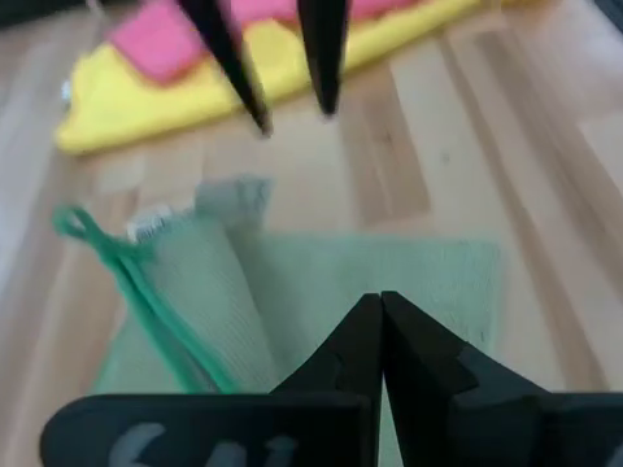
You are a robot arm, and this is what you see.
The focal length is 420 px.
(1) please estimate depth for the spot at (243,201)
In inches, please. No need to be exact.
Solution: About 10in from the camera.
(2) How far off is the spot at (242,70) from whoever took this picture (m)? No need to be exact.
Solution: The camera is 0.13m from the spot at (242,70).
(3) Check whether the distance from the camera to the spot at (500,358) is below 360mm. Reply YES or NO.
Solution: YES
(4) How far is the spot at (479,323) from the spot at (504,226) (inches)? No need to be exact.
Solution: I get 2in.
